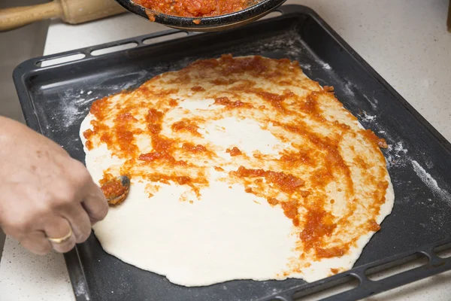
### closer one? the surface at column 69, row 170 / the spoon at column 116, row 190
the surface at column 69, row 170

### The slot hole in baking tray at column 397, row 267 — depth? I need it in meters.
0.833 meters

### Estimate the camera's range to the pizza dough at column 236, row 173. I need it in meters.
0.922 meters

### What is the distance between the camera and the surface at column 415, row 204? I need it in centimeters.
89.4 centimeters

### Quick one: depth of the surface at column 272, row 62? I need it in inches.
42.6 inches

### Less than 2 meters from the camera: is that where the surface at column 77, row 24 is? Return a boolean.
true

